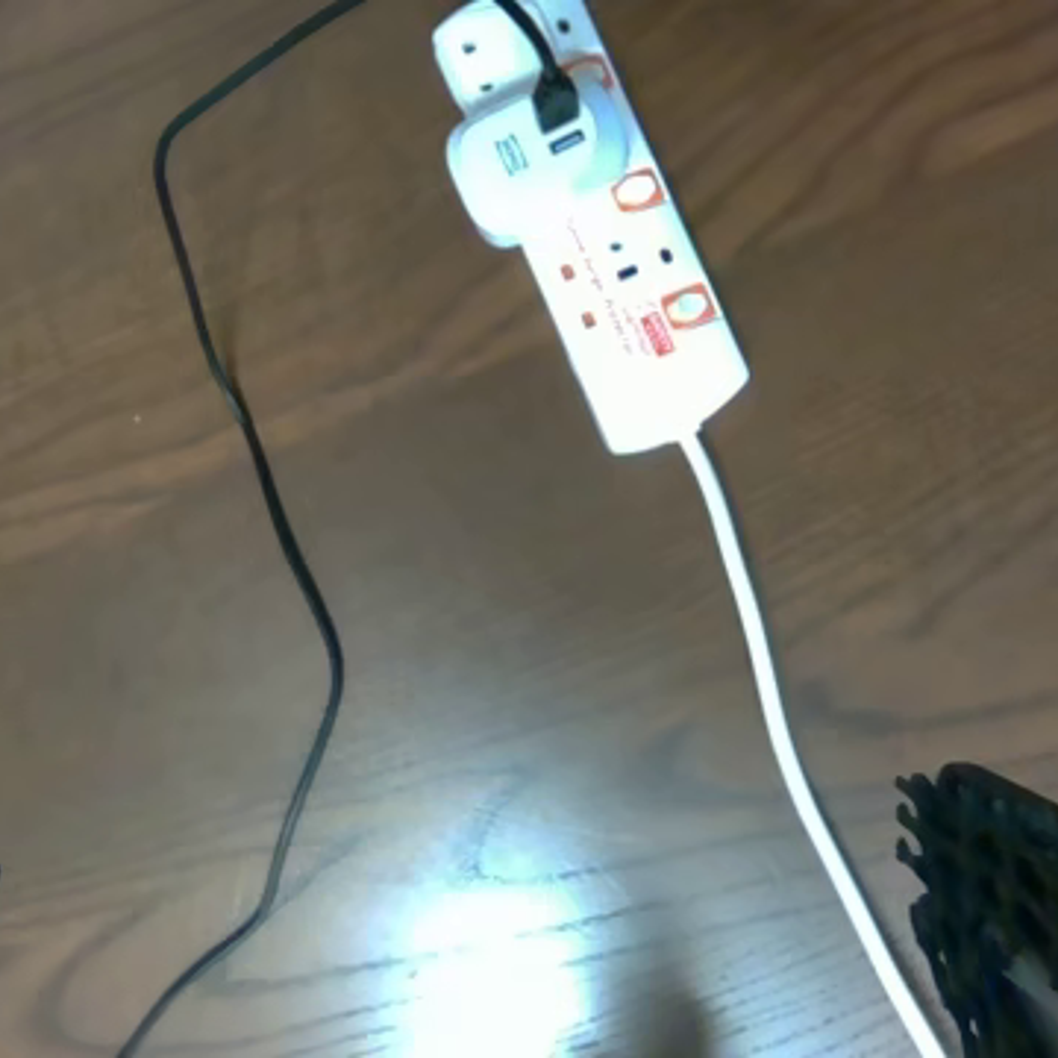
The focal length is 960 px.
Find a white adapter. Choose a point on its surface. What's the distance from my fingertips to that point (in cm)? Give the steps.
Where the fingertips would meet: at (403, 874), depth ≈ 9.5 cm
White adapter: at (568, 195), depth ≈ 37.5 cm
Ahead = object depth - fingertip depth = 37.5 - 9.5 = 28.0 cm
Right of the fingertips ≈ 6.5 cm
Down from the fingertips ≈ -16.5 cm
Distance = √(ahead² + right² + down²) = √(28.0² + 6.5² + (-16.5)²) = 33.1 cm
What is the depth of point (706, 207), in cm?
41.6
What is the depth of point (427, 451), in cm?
44.0
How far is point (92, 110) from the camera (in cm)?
46.8
